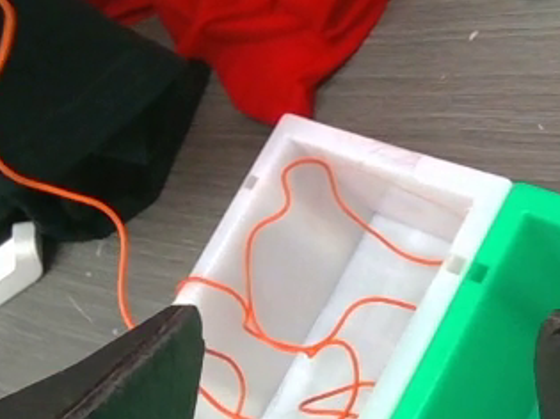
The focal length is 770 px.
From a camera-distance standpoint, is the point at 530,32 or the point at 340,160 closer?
the point at 340,160

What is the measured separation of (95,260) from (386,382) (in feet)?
0.99

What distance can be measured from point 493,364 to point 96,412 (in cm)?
19.2

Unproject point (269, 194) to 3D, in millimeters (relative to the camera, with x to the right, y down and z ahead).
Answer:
(-3, -6, 332)

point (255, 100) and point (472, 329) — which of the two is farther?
point (255, 100)

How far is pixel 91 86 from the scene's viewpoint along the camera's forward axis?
1.024ft

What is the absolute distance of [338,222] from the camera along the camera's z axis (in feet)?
1.20

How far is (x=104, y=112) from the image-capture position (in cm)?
31.8

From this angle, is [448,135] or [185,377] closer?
[185,377]

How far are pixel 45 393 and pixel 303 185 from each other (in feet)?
0.81

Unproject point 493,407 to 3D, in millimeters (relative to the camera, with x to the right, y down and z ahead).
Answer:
(78, 72, 270)

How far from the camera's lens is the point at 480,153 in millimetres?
366

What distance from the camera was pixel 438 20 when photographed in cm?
42.3

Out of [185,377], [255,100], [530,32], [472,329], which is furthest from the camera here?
[255,100]

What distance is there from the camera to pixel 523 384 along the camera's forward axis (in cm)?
28.1

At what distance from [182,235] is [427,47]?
0.18m

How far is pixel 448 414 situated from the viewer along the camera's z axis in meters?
0.25

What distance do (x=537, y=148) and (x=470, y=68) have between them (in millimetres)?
68

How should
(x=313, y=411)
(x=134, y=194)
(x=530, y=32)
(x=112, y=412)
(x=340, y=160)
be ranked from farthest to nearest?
(x=134, y=194) > (x=530, y=32) > (x=313, y=411) > (x=340, y=160) > (x=112, y=412)

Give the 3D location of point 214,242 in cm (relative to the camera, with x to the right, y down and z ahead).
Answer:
(-2.7, 1.4, 33.2)

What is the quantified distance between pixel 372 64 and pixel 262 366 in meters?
0.19

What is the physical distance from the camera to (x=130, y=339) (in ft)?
0.42

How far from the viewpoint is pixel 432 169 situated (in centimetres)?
28.1
